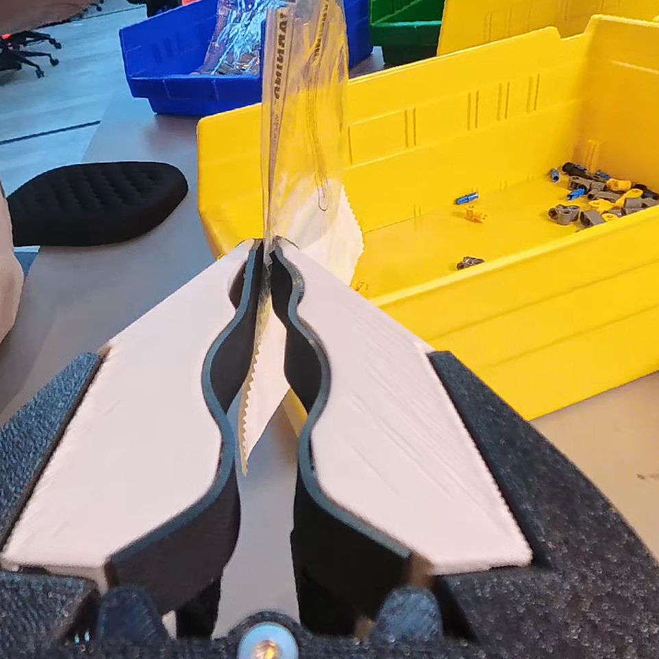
Query: Which is nearer in depth, pixel (317, 185) or pixel (406, 406)? Tell me briefly.
Result: Pixel (406, 406) is closer.
Query: Along the viewing direction, how far away is pixel (411, 371), in cm? No need to be exact. Tell me briefly.
Result: I'd say 9 centimetres.
Query: Estimate depth: pixel (610, 12). Give it in cm. No need to be exact. Tell me briefly.
Result: 59 centimetres or so.
Query: Checking: how far is pixel (37, 523) from my camera right now, in cm? No need to be exact. Tell me briefly.
Result: Its depth is about 7 centimetres.
Query: How far from the camera would you say pixel (558, 76) is, in cm? No need to be exact. Tell me briefly.
Result: Pixel (558, 76) sits about 38 centimetres away.
Query: What depth does the camera see pixel (589, 38) at, in cm? No need to be exact. Tell me briefly.
Result: Roughly 38 centimetres from the viewpoint.
